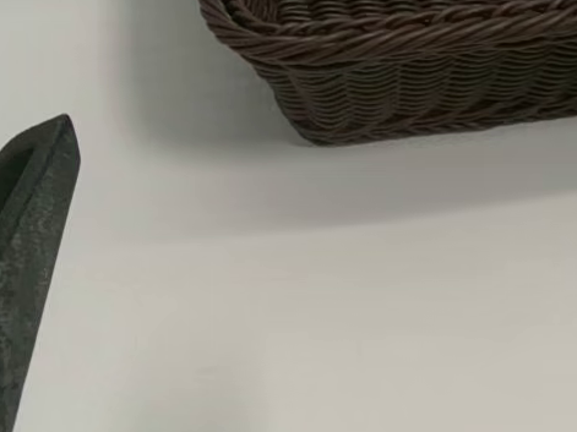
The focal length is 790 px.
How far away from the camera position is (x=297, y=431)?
1.017 feet

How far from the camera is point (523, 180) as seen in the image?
37.3cm

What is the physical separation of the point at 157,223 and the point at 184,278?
35 mm

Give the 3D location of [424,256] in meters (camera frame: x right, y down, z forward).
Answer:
(0.061, 0.017, 0.352)

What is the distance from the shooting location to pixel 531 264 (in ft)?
1.134

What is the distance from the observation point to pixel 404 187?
0.375 meters

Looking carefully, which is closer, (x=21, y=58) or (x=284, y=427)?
(x=284, y=427)

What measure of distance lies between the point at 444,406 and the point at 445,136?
0.140 metres

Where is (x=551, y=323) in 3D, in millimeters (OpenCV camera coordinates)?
(109, 44, 329)

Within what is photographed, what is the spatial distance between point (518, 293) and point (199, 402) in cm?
14.1

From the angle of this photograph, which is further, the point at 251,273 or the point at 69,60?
the point at 69,60

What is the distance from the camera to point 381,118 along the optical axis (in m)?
0.373

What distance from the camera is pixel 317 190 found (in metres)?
0.378

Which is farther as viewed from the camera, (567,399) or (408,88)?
(408,88)

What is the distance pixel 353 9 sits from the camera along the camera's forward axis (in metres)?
0.436

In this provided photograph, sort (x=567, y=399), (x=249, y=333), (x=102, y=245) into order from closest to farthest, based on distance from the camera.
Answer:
(x=567, y=399)
(x=249, y=333)
(x=102, y=245)

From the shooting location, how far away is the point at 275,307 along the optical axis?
0.343 meters

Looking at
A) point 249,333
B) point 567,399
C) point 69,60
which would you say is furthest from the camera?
point 69,60

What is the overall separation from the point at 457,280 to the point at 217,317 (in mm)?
104

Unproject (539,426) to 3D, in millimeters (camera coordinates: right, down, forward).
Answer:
(96, 79, 305)

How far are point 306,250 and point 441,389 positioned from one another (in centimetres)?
8.5

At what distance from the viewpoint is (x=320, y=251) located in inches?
14.09

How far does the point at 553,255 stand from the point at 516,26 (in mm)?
108
